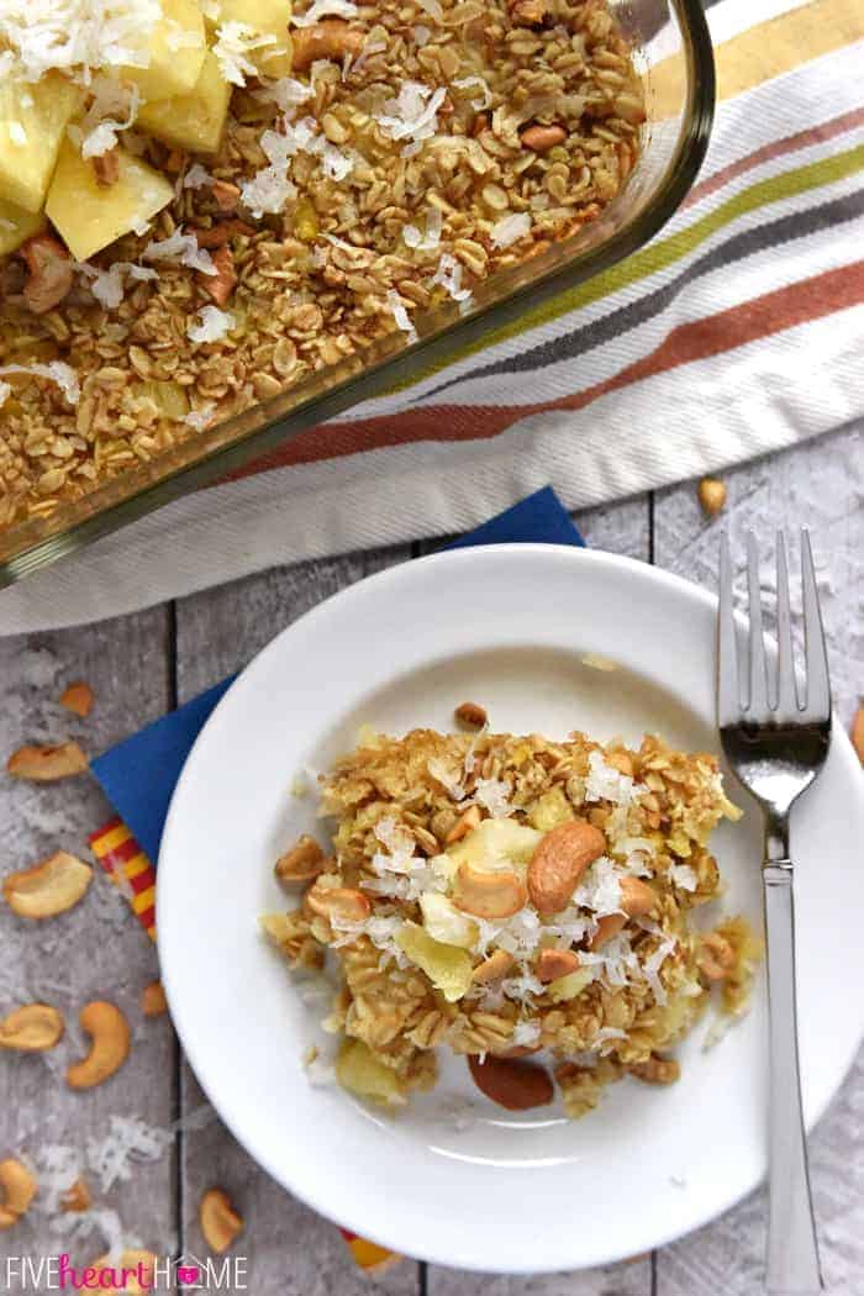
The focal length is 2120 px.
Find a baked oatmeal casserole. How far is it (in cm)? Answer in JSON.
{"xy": [515, 913], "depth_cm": 51.9}
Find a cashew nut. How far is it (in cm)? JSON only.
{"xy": [562, 863], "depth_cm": 52.0}
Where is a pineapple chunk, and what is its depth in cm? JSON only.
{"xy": [100, 204], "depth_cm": 48.1}
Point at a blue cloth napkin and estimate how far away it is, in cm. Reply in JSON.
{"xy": [177, 731], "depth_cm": 57.0}
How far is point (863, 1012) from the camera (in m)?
0.551
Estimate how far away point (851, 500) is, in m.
0.582
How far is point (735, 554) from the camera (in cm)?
57.7
